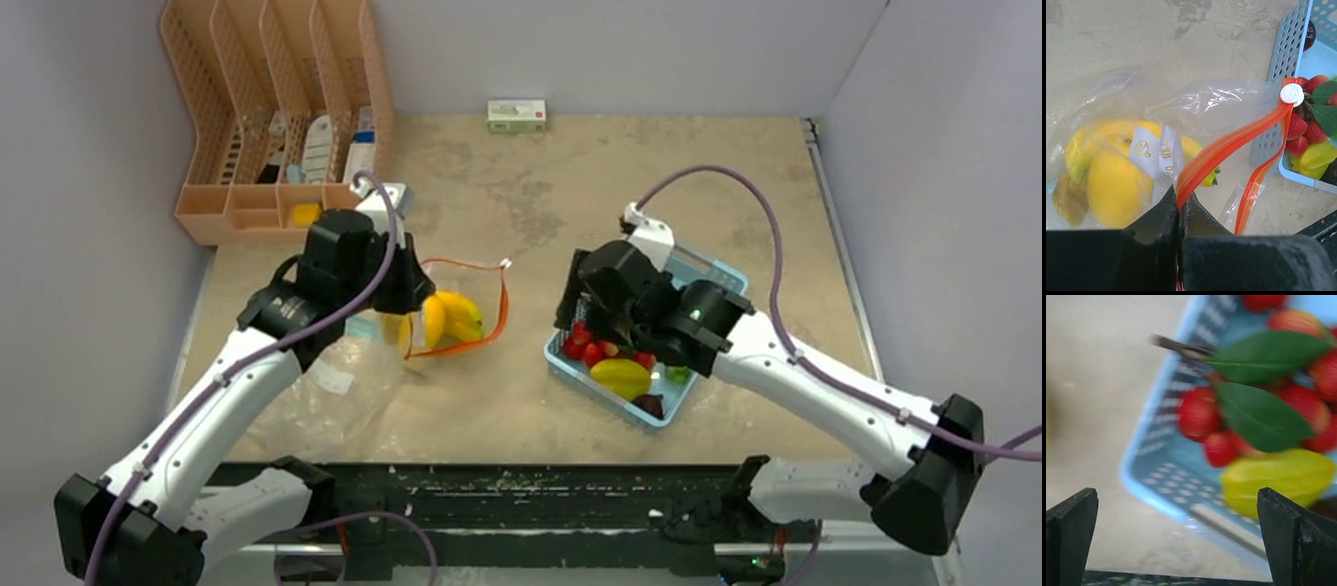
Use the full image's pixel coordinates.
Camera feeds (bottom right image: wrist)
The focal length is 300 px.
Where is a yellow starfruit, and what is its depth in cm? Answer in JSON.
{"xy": [1277, 478], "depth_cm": 23.8}
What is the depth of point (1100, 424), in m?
0.329
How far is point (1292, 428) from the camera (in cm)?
20.0
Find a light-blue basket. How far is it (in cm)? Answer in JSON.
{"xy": [1159, 441], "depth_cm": 27.5}
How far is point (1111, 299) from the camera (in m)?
0.294
